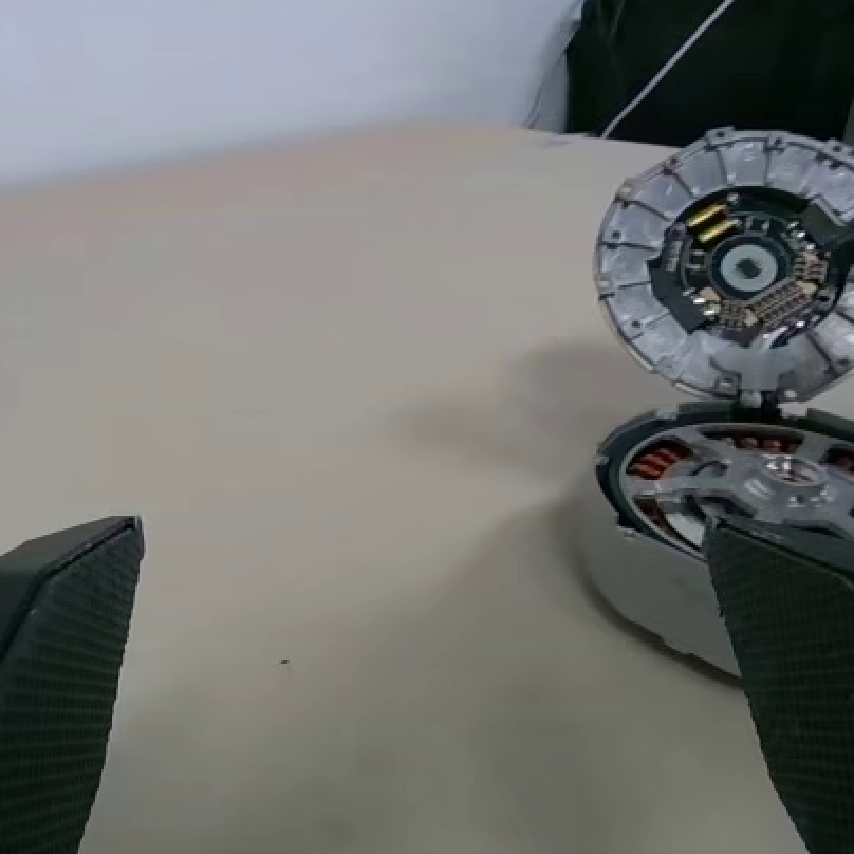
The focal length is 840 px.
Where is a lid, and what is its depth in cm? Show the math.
Location: (723, 296)
Endpoints: (686, 149), (826, 388)
Apparent span = √((826 − 686)² + (388 − 149)²) = 277 px
Actual span ≈ 8.0 cm
Distance = focal length × actual span / apparent span = 840 × 8.0 / 277 = 24.3 cm
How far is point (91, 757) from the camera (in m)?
0.084
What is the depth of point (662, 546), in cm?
17.9
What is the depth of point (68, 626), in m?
0.077
